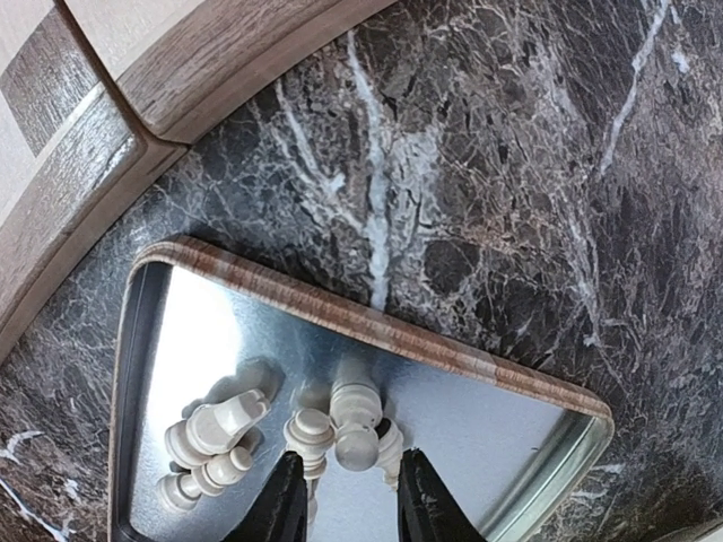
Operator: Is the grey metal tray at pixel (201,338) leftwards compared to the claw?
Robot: yep
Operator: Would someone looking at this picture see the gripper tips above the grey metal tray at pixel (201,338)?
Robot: nope
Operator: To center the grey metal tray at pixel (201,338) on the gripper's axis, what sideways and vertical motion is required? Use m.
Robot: 0.047 meters to the left, 0.020 meters up
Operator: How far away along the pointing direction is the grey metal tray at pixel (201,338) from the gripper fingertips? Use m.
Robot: 0.031 meters
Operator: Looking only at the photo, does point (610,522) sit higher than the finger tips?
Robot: nope
